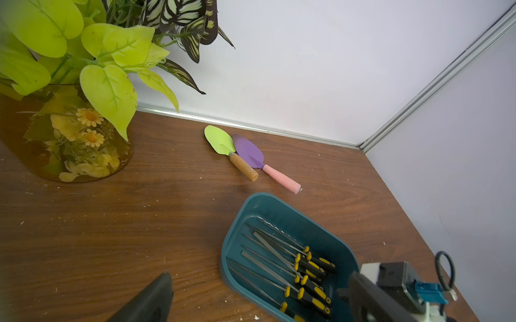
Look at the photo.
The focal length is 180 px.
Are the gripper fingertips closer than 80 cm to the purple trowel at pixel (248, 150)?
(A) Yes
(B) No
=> A
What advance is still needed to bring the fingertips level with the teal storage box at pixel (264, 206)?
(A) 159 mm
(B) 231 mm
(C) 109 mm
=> B
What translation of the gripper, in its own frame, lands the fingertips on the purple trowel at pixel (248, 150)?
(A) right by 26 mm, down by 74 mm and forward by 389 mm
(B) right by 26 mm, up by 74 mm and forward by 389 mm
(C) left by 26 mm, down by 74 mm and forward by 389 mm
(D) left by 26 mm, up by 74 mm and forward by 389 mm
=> C
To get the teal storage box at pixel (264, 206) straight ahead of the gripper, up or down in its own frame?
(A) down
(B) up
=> A
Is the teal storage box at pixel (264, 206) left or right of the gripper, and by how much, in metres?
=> right by 0.012 m
